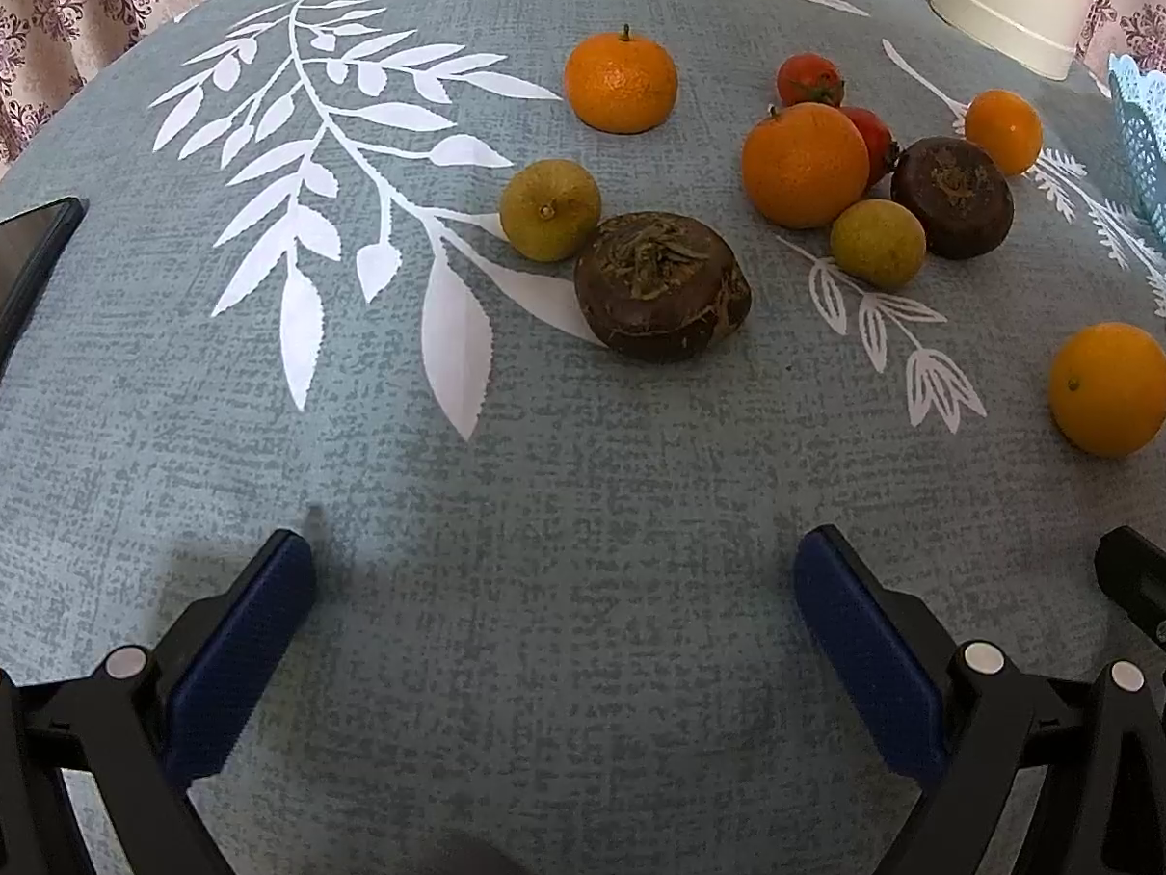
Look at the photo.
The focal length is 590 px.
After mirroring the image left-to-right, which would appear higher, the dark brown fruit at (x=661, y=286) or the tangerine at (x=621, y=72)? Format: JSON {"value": "the tangerine"}
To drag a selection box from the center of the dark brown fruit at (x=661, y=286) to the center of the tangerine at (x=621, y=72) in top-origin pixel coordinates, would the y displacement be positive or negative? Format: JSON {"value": "negative"}
